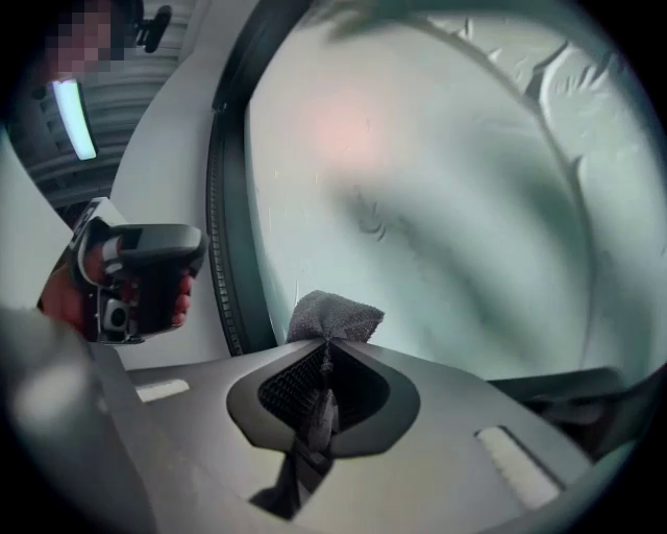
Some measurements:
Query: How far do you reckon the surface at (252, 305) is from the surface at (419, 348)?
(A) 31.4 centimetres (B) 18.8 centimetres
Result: (A) 31.4 centimetres
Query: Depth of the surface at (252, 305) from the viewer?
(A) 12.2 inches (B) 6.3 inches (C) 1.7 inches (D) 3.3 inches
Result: (A) 12.2 inches
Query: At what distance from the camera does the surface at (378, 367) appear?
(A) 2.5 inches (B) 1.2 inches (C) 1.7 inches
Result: (A) 2.5 inches
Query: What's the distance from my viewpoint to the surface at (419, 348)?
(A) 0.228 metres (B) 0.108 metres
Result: (B) 0.108 metres
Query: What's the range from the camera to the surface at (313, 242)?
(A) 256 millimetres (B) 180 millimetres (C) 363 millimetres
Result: (B) 180 millimetres
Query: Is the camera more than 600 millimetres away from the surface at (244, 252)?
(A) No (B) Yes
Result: (A) No
